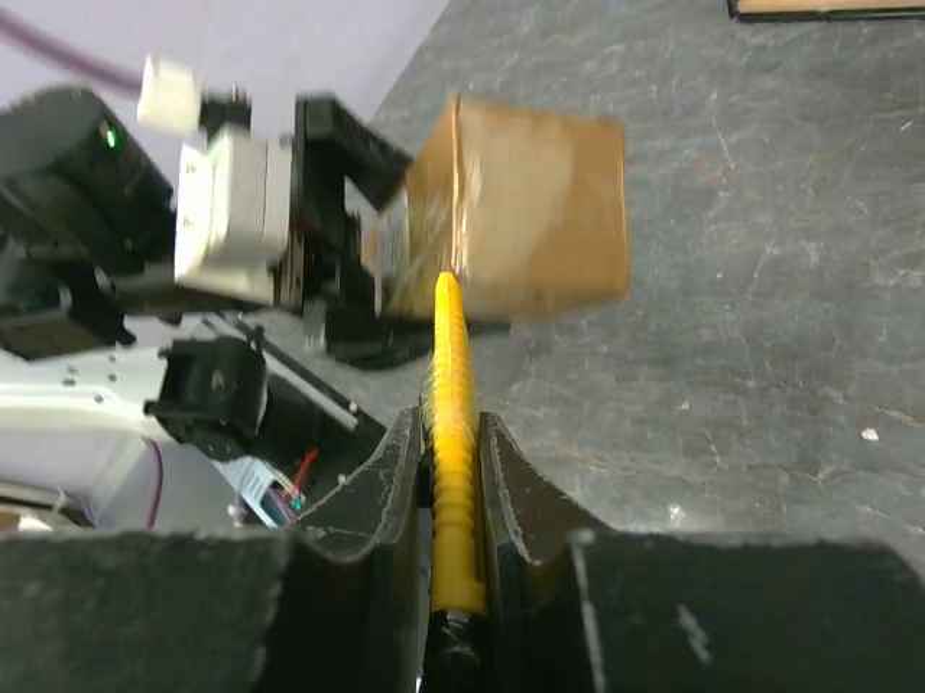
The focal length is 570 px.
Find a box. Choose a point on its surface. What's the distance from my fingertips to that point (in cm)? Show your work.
Where the fingertips would meet: at (452, 427), depth ≈ 14.9 cm
Box: at (509, 202), depth ≈ 20.4 cm
Forward = object depth − fingertip depth = 20.4 − 14.9 = 5.5 cm
Right of the fingertips ≈ 2.0 cm
Down from the fingertips ≈ -7.3 cm
Distance = √(forward² + right² + down²) = √(5.5² + 2.0² + (-7.3)²) = 9.4 cm
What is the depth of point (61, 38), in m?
0.567
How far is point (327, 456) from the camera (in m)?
0.503
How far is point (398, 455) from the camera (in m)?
0.110
